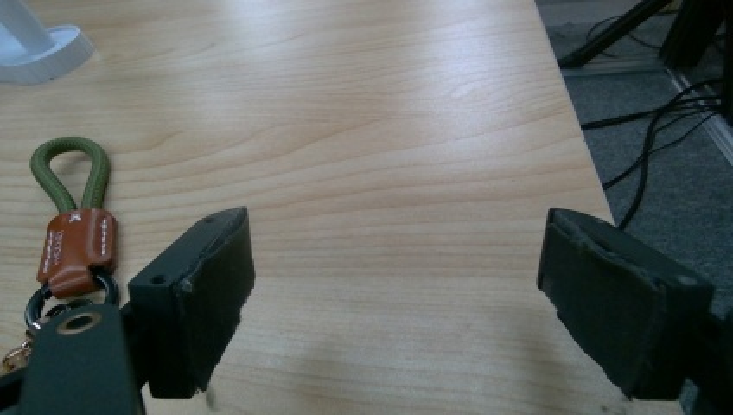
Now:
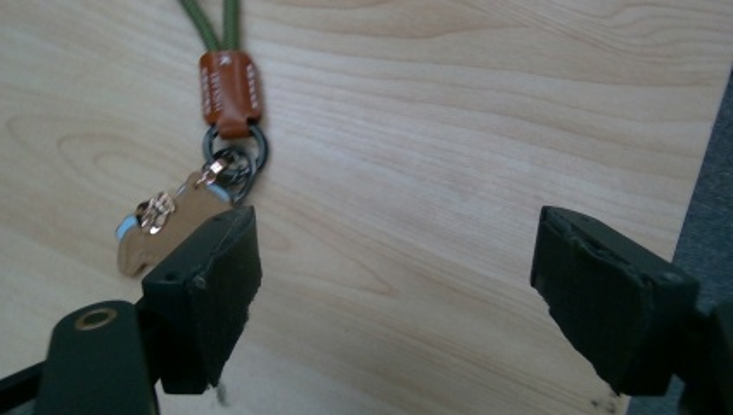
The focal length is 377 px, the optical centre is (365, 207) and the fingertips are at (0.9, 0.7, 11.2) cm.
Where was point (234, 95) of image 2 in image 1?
[79, 246]
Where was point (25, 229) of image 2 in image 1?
out of view
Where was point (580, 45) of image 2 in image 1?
[430, 119]
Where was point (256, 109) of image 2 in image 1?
[105, 256]
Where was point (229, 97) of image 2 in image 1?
[72, 250]
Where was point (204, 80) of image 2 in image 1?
[49, 242]
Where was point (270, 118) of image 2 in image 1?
[124, 265]
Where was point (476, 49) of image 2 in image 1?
[336, 148]
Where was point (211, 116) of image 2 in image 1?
[47, 274]
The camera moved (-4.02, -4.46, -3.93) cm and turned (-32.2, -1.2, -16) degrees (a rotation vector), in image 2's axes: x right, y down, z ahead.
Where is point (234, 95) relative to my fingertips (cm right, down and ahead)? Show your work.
Same point in image 1: (79, 246)
Lens distortion: small
Without the rotation = (79, 246) rotated by (32.2, 1.2, 16) degrees = (75, -75)
Parallax in y = -75 − 95 = -170 px
Pixels from centre = -75 − 207 = -282 px
Depth = (focal length × move down − pixels from centre × move ahead) / parallax = (377 × (-4.46) − (-282) × (-3.93)) / (-170) = (-1681.42 − 1108.26) / (-170) = -2789.68 / (-170) = 16.4 cm
Right of the camera = (x − centre x) × depth / focal length = (234 − 365) × 16.4 / 377 = -5.7 cm
Down from the camera = (y − centre y) × depth / focal length = (95 − 207) × 16.4 / 377 = -4.9 cm
From the fingertips = (right, down, depth) − fingertips = (-5.7, -4.9, 16.4) − (0.9, 0.7, 11.2) = (-6.6, -5.6, 5.2) cm
Between the fingers? no
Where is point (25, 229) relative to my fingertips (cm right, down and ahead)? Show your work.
Same point in image 1: out of view, so can't triangulate
Estimated depth ≈ 17.5 cm
Right of the camera ≈ -16.0 cm
Down from the camera ≈ 1.0 cm
From the fingertips = (right, down, depth) − fingertips = (-16.0, 1.0, 17.5) − (0.9, 0.7, 11.2) = (-16.9, 0.3, 6.3) cm
Between the fingers? no
